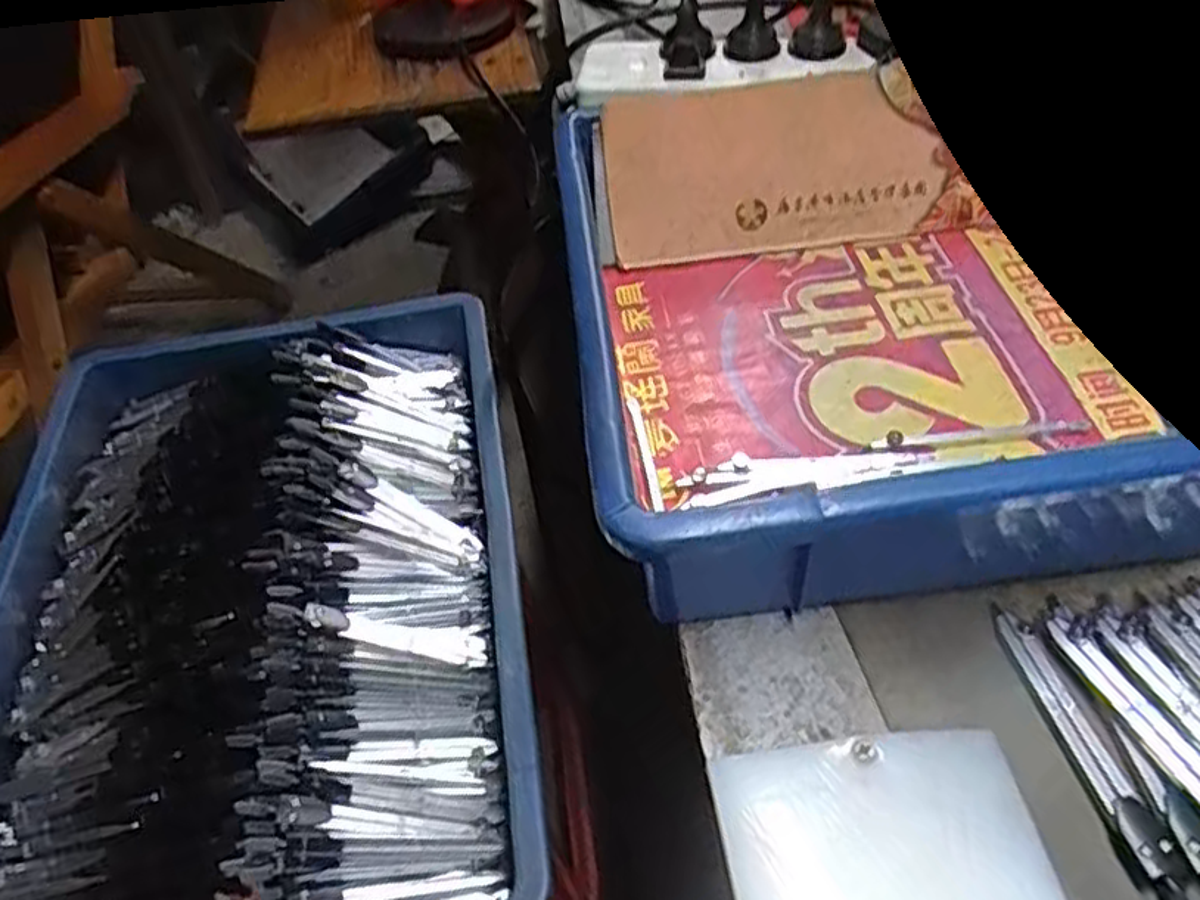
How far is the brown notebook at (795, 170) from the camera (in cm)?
47.3
